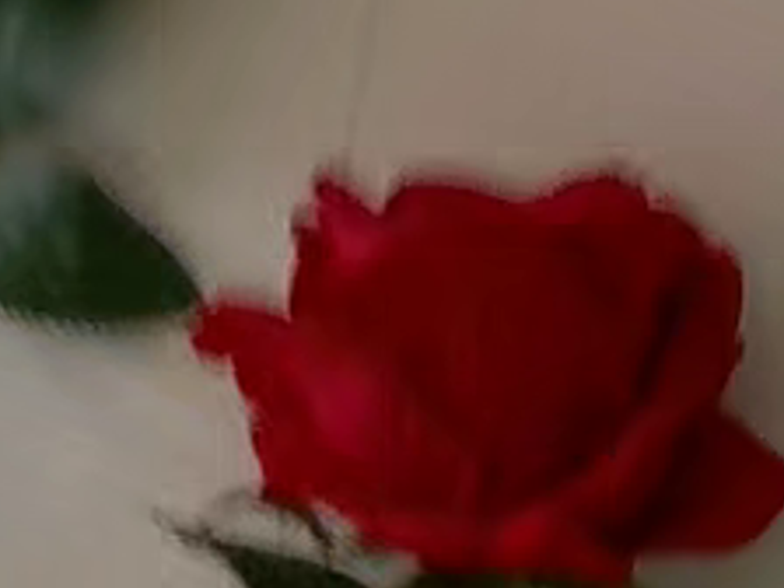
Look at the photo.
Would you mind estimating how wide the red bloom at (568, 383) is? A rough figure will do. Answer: 7 centimetres.
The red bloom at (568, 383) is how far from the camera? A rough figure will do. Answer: 19 centimetres.
